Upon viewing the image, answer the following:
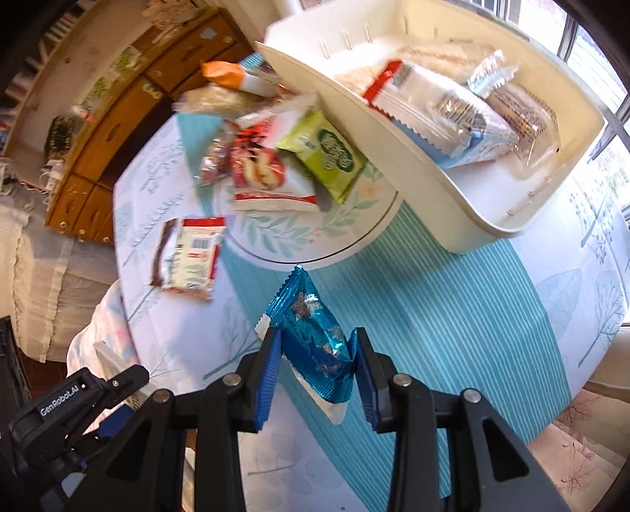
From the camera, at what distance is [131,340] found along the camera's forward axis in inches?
17.39

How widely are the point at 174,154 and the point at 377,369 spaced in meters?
0.393

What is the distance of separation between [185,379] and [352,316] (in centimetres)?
20.6

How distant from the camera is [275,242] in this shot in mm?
219

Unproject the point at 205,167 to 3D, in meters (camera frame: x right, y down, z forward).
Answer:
(-0.121, -0.113, 0.224)

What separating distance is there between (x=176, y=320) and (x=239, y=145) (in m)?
0.202

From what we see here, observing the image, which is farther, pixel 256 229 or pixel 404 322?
pixel 256 229

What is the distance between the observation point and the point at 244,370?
8.5cm

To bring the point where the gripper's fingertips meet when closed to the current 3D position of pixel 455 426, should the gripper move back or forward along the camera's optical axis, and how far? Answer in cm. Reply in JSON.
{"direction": "back", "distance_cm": 7.2}

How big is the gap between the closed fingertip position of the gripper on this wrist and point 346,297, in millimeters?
70

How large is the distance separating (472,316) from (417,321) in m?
0.047

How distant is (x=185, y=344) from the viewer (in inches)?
9.22

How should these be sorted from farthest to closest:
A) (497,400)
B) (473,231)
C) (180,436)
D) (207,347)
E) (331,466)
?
(207,347) > (331,466) > (497,400) > (473,231) > (180,436)

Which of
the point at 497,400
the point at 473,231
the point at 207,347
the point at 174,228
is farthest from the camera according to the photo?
the point at 174,228

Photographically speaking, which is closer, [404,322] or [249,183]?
[404,322]

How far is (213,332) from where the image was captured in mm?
225

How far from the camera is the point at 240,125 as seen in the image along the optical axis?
8.48 inches

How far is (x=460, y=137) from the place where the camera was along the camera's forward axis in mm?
77

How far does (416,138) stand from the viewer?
97mm

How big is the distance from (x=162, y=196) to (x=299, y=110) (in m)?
0.242

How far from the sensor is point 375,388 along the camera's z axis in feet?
0.236

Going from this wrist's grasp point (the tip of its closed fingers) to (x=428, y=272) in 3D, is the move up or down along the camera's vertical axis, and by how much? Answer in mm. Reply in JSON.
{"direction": "up", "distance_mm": 35}

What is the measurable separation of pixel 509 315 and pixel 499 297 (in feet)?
0.062

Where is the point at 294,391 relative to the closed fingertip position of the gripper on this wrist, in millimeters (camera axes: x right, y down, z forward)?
(-20, 70, 64)

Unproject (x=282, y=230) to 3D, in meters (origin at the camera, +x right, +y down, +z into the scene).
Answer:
(-0.032, -0.037, 0.219)

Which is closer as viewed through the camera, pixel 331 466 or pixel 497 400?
pixel 497 400

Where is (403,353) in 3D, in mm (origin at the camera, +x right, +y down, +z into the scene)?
(69, 65, 174)
